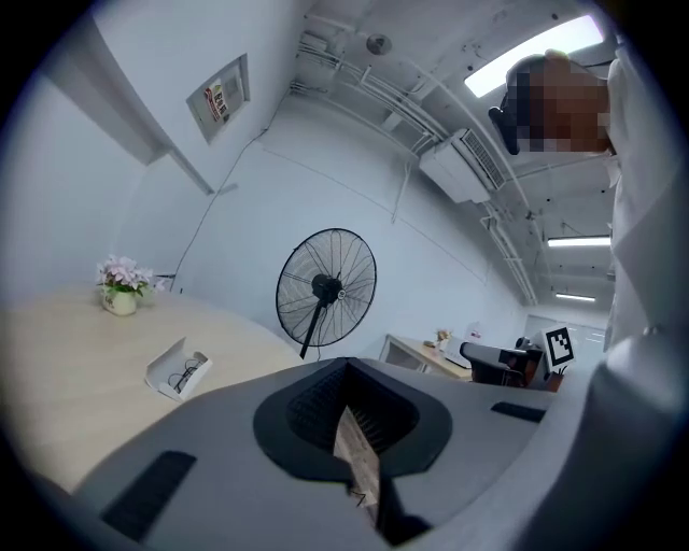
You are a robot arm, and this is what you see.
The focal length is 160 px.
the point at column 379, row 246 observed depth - 186cm
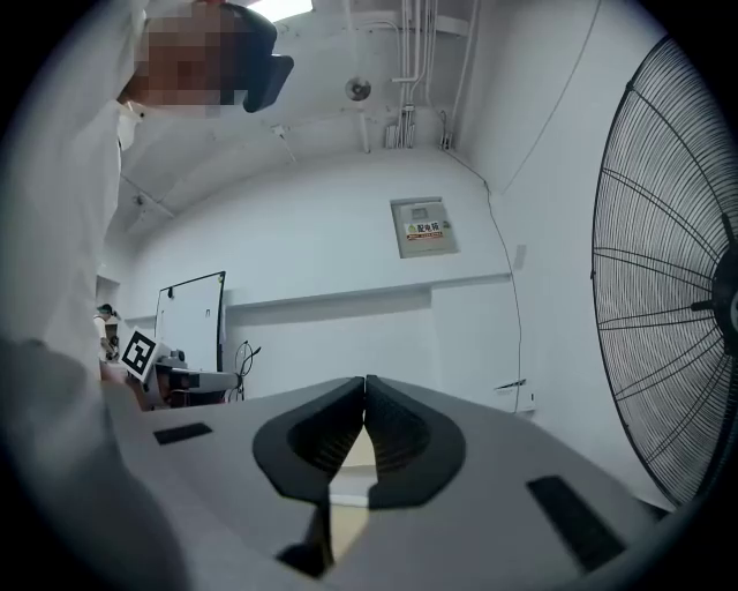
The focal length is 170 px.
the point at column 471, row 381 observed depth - 102cm
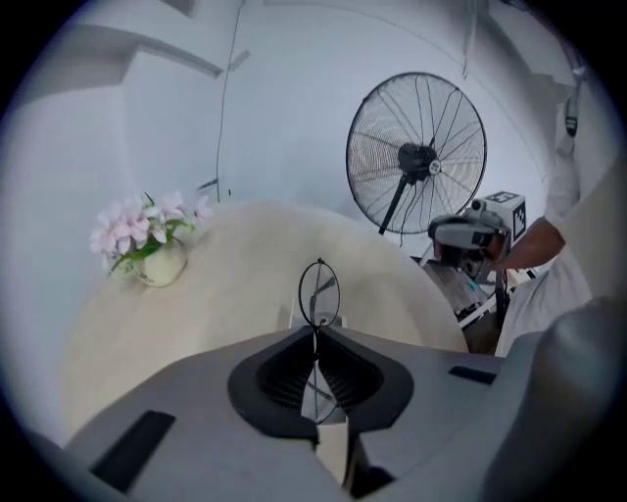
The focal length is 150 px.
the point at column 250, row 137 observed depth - 92cm
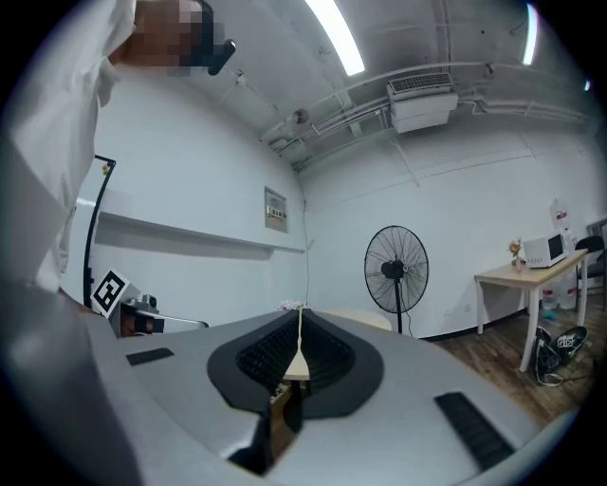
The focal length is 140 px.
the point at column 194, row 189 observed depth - 95cm
